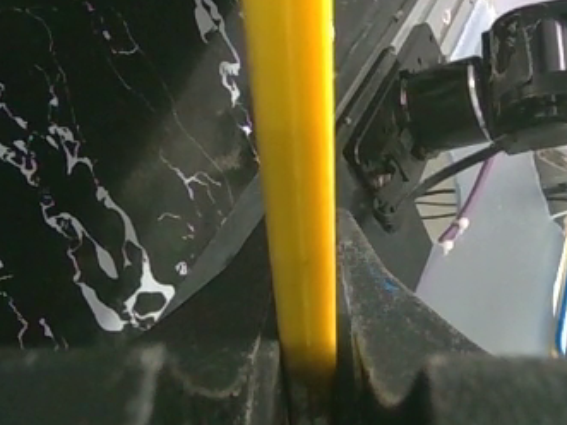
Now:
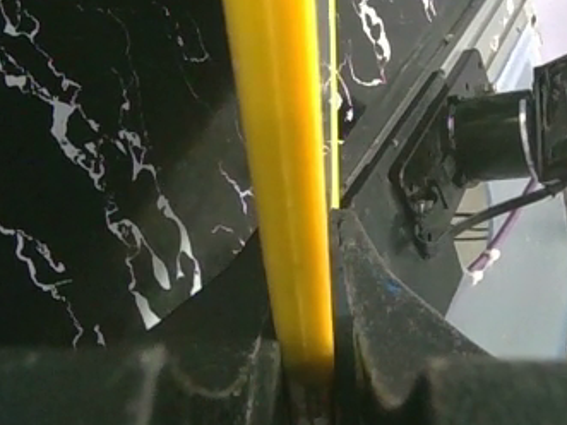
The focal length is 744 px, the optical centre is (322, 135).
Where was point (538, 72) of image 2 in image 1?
[483, 37]
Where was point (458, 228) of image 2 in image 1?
[413, 195]
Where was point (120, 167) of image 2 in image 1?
[53, 161]
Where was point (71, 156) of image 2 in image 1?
out of view
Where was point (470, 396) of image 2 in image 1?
on the gripper
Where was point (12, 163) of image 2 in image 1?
out of view
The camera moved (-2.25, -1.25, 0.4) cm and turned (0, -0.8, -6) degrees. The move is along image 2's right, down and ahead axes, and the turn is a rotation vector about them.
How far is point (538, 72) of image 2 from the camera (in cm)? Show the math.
Match in image 1: (483, 37)
Lens distortion: small
Corrected for the turn = (483, 37) rotated by (0, 0.8, 6) degrees = (503, 55)
Disparity in x = 503 − 538 = -35 px
Pixels from centre = 503 − 322 = 181 px
Depth = (focal length × move right − pixels from centre × move ahead) ÷ disparity = (744 × (-2.25) − 181 × 0.4) ÷ (-35) = (-1674 − 72.4) ÷ (-35) = -1746.4 ÷ (-35) = 49.9 cm
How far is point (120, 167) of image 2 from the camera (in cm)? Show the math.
Match in image 1: (53, 161)
Lens distortion: small
Corrected for the turn = (53, 161) rotated by (0, 0.8, 6) degrees = (63, 133)
Disparity in x = 63 − 120 = -57 px
Pixels from centre = 63 − 322 = -259 px
Depth = (focal length × move right − pixels from centre × move ahead) ÷ disparity = (744 × (-2.25) − (-259) × 0.4) ÷ (-57) = (-1674 − (-103.6)) ÷ (-57) = -1570.4 ÷ (-57) = 27.6 cm
